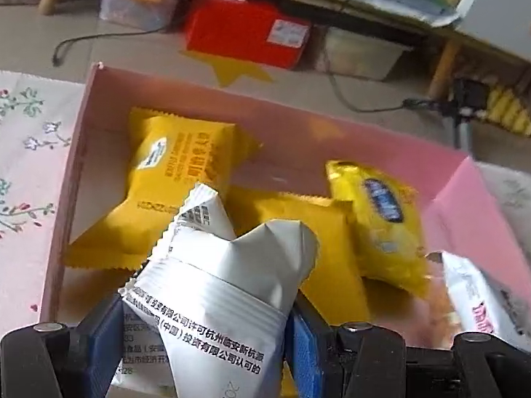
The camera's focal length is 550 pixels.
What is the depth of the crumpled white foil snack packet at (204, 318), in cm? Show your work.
True size ≈ 4.0 cm
Edge pixels: (123, 299), (284, 338)
Size in the image = √((284 − 123)² + (338 − 299)²) = 166 px
Distance from the camera = focal length × true size ÷ size in the image = 550 × 4.0 ÷ 166 = 13.3 cm
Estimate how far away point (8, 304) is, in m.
0.223
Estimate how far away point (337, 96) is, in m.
1.078
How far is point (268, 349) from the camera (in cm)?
12.1
